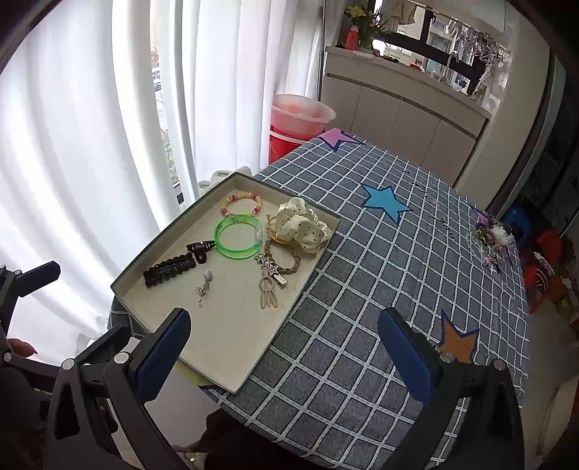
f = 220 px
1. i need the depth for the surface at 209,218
13.9 inches.
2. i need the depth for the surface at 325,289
11.8 inches.
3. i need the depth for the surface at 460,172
44.3 inches.
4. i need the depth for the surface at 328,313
10.9 inches.
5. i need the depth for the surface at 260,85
30.4 inches.
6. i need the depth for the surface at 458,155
41.7 inches.
